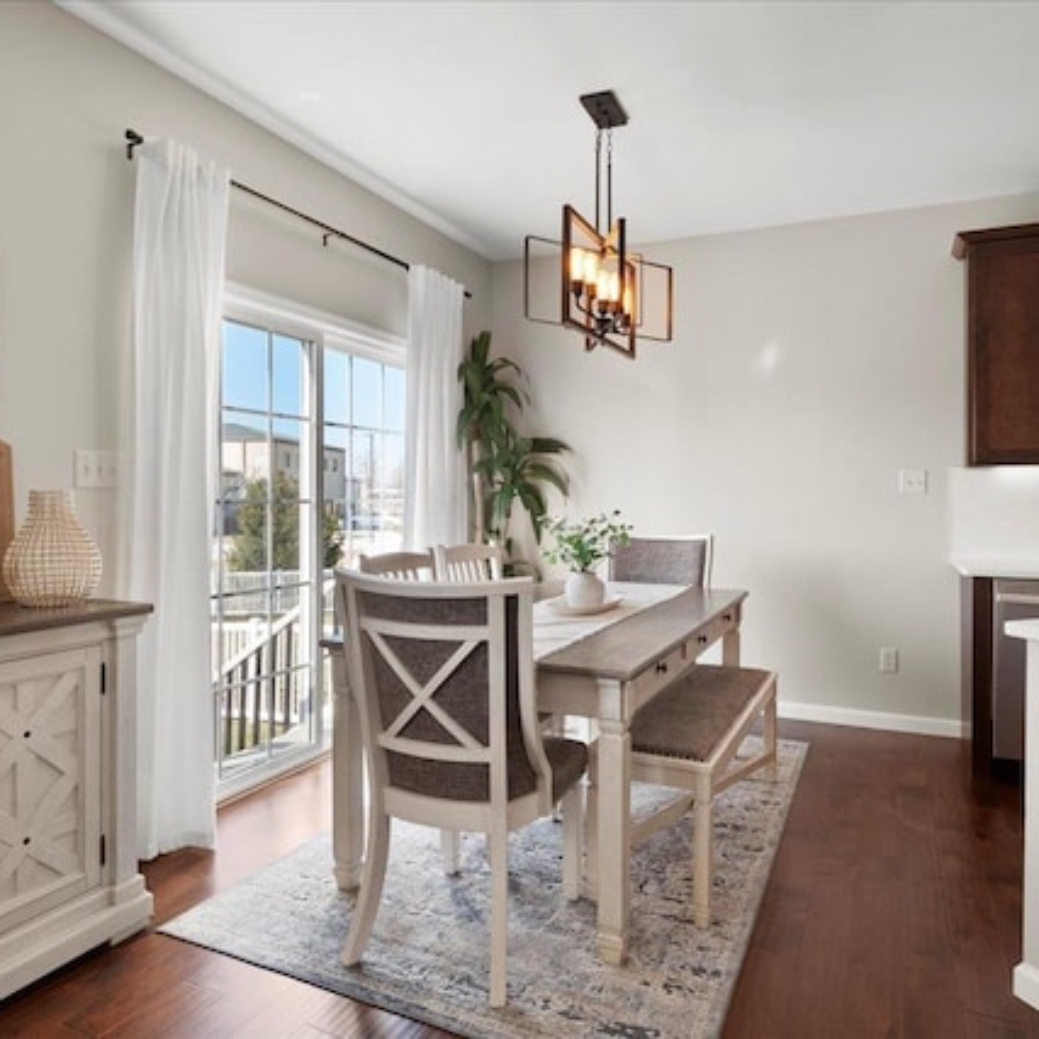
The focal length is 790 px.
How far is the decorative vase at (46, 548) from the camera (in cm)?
215.8
